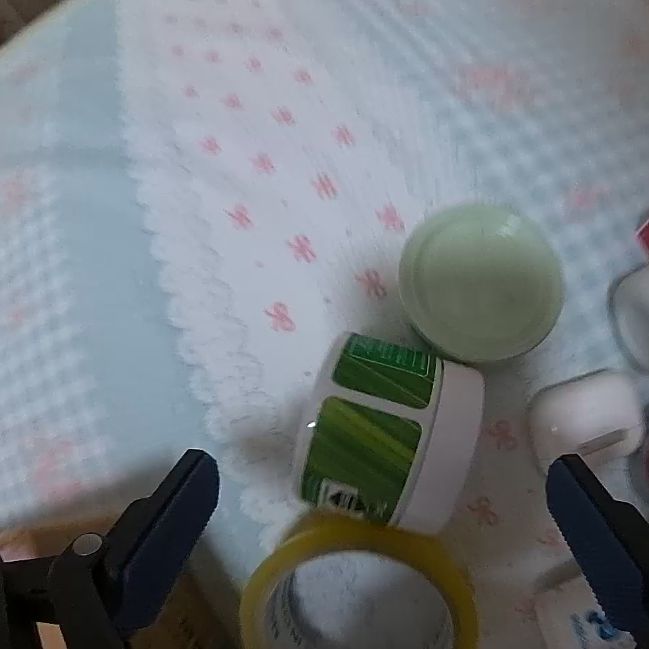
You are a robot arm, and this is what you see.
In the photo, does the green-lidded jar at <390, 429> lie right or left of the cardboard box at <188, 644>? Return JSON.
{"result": "right"}
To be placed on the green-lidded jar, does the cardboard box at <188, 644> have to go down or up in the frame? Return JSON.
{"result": "up"}
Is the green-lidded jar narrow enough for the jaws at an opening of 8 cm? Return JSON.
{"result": true}
